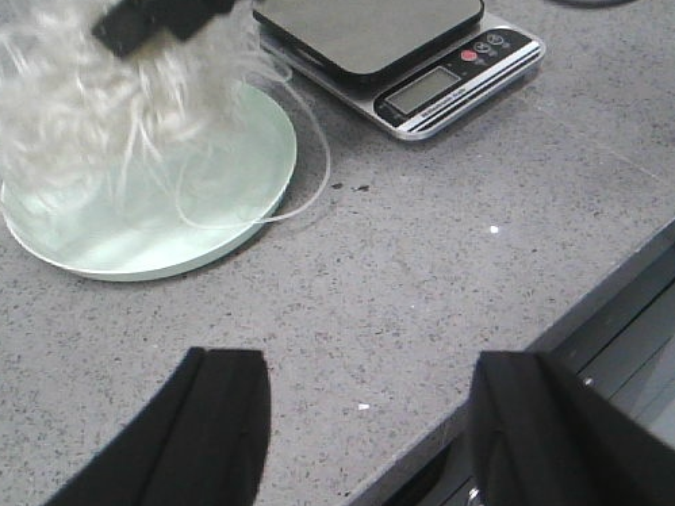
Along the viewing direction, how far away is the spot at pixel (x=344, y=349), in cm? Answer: ~35.2 cm
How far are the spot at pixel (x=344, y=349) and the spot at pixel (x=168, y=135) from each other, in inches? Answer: ~6.0 in
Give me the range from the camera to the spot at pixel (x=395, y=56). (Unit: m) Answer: ~0.457 m
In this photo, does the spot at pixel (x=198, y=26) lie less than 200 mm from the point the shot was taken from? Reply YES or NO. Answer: NO
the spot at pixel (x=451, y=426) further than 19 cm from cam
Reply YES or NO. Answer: YES
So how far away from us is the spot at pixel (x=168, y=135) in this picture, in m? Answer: ~0.372 m
